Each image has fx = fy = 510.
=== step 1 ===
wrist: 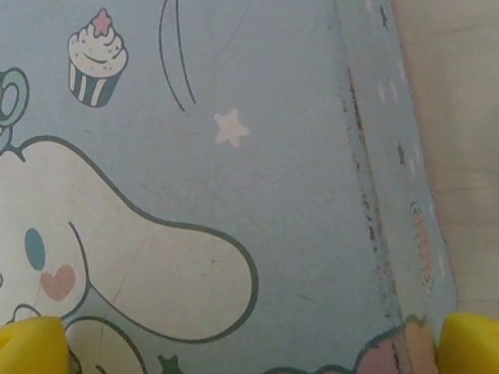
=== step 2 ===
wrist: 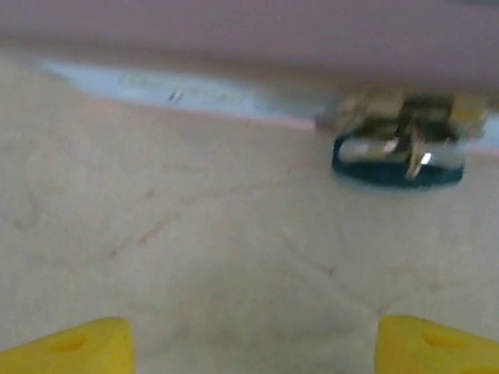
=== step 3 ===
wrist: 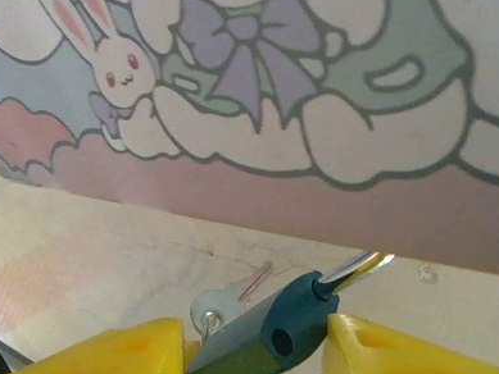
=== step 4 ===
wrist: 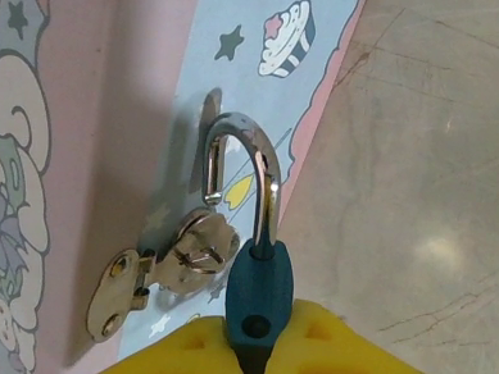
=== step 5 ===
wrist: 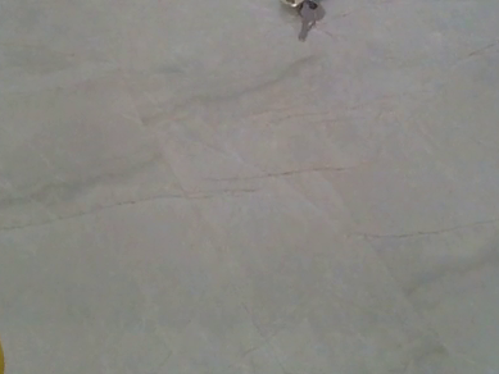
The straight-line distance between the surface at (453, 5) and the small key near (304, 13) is 8.6 cm.
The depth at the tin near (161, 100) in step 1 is 8.0 cm.
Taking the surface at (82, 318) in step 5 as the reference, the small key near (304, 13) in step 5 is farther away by 8.8 cm.
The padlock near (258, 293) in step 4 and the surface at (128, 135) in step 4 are 3.5 cm apart.
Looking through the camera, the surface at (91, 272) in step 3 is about 27.6 cm away.
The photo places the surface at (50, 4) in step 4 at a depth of 6.7 cm.
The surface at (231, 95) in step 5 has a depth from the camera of 24.8 cm.
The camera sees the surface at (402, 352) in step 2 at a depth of 8.0 cm.
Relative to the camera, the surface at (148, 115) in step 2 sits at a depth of 13.2 cm.
